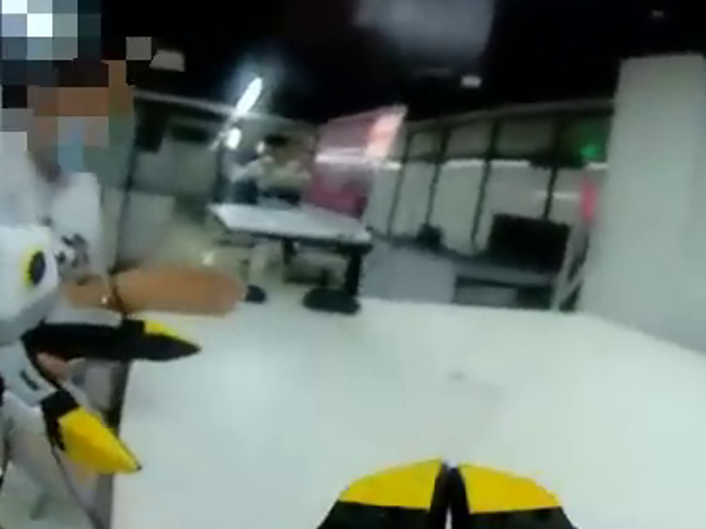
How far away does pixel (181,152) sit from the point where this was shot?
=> It's about 148.0 inches away.
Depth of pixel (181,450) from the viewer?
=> It's about 9.8 inches away.
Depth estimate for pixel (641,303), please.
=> Roughly 86.4 inches from the viewpoint.
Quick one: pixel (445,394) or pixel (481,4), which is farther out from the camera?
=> Looks like pixel (481,4).
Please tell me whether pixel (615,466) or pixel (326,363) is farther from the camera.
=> That would be pixel (326,363).
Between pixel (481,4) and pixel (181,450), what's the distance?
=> Somewhere around 30.3 inches.
